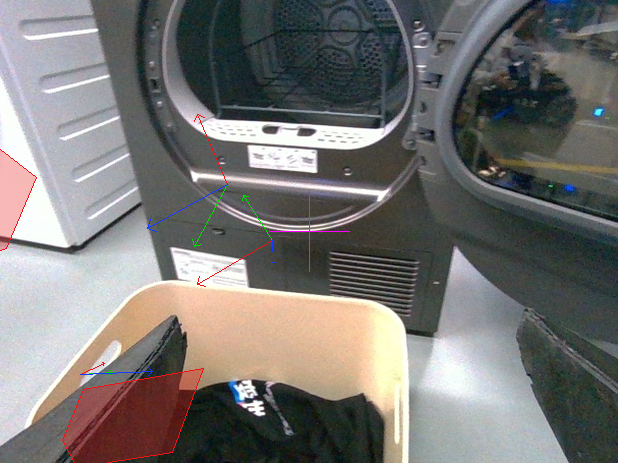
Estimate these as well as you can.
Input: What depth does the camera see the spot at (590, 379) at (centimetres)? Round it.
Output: 8 cm
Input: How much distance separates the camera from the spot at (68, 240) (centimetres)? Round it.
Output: 105 cm
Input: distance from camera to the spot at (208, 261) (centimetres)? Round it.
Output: 84 cm
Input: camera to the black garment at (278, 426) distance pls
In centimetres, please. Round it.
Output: 53 cm
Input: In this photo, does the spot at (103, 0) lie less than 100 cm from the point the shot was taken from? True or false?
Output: True
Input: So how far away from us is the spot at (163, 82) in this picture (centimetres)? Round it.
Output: 67 cm
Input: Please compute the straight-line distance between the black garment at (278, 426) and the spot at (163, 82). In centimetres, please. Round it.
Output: 56 cm
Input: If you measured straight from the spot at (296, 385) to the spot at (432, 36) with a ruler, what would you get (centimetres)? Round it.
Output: 51 cm
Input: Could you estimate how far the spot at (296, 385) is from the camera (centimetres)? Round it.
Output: 60 cm
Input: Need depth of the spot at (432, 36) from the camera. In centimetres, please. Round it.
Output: 51 cm
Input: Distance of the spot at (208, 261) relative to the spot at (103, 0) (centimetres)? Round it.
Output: 49 cm
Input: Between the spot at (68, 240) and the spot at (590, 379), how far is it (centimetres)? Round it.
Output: 119 cm
